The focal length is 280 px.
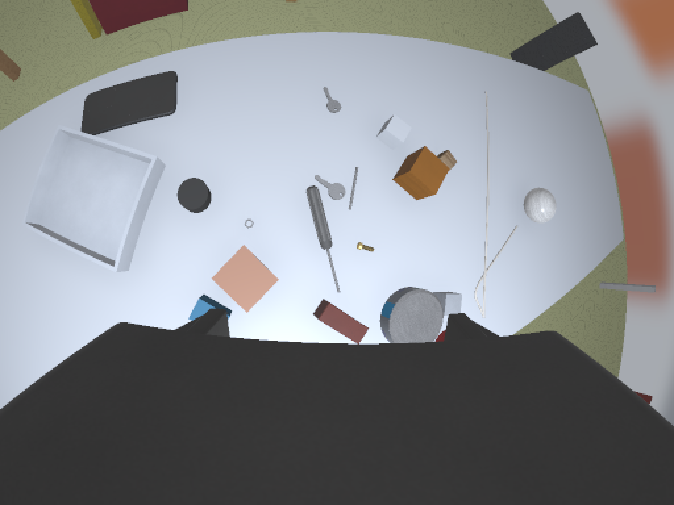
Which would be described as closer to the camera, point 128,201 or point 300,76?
point 128,201

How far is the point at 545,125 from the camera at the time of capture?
0.507 metres

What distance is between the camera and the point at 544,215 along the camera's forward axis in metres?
0.411

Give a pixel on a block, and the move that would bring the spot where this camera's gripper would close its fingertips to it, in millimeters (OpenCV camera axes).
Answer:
[245, 278], offset (-98, -6, 179)

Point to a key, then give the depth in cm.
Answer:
(332,188), 34.8 cm

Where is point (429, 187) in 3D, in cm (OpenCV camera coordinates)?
(11.7, -8.2, 34.0)

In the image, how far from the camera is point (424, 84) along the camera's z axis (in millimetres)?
398

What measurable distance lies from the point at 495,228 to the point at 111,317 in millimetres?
590

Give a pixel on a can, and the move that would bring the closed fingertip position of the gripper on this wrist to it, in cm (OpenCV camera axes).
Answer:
[411, 316], offset (9.4, 4.7, 23.1)

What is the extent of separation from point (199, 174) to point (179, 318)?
0.174 m

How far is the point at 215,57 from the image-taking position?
0.302m

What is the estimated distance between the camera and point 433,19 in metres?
1.544

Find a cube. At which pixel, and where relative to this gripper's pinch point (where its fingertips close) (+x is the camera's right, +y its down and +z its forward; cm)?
(421, 174), offset (10.6, -13.2, 22.3)

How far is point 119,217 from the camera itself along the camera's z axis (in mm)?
270

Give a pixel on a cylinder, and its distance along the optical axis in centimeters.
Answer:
[194,195], 27.8 centimeters

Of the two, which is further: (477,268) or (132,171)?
(477,268)

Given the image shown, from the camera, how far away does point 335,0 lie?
131.7 cm

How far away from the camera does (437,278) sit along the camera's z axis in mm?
398

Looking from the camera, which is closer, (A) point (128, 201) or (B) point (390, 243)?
(A) point (128, 201)

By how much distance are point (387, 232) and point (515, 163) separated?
0.326 metres

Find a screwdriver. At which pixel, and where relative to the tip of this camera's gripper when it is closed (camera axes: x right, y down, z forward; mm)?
[321,224], offset (-18, -67, 218)

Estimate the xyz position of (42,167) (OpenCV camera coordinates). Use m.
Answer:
(-0.366, -0.106, 0.205)

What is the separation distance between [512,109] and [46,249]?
0.842 meters
